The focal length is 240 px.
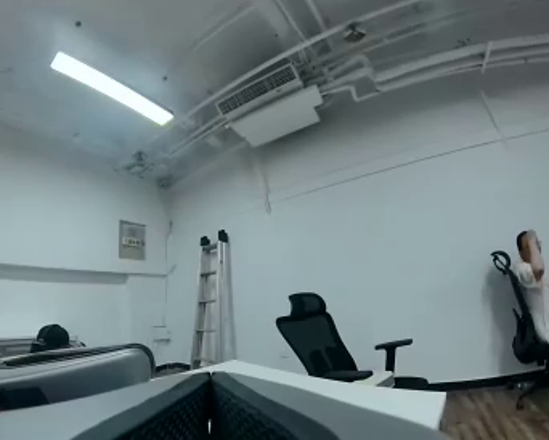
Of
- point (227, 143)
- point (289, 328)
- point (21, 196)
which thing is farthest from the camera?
point (227, 143)

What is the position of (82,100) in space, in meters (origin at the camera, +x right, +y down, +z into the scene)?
(-1.963, -1.394, 2.009)

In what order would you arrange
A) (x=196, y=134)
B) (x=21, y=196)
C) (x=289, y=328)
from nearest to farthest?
(x=289, y=328)
(x=21, y=196)
(x=196, y=134)

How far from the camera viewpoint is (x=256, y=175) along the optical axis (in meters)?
3.026

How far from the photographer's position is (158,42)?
6.231 ft

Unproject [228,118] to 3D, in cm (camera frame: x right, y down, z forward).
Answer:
(-43.8, -106.5, 243.8)

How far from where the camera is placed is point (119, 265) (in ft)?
8.597

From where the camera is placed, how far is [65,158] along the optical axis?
7.470ft

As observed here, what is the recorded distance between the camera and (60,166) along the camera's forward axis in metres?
2.201

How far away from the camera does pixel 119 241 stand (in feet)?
8.901

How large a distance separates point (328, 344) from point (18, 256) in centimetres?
292.5

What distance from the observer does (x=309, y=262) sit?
249.8 centimetres

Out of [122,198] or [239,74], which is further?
[122,198]

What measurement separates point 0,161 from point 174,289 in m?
2.745

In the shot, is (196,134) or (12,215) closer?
(12,215)

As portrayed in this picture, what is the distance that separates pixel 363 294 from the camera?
86.63 inches

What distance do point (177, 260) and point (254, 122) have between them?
212.7 centimetres

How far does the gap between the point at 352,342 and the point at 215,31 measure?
2.909 m

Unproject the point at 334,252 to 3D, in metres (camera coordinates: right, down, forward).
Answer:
(0.596, 0.313, 2.413)

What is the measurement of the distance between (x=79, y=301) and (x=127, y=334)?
2.542 feet

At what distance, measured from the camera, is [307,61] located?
227.8cm

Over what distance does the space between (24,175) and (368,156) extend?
12.041 ft
